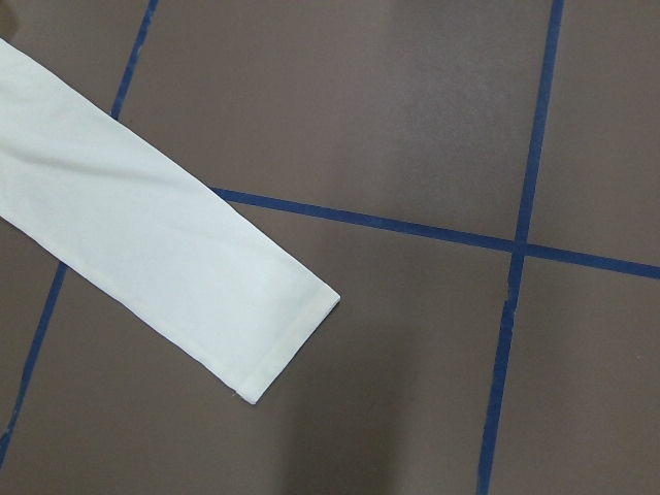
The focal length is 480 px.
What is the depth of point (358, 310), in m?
0.401
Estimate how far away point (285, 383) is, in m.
0.397
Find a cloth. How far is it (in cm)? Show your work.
Location: (88, 190)
Edges: (88, 278), (175, 163)
Size in pixels = √((175 - 88)² + (278 - 163)²) = 144 px
True size ≈ 13.4 cm
Distance = focal length × true size / size in pixels = 480 × 13.4 / 144 = 44.7 cm
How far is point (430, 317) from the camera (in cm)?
39.2
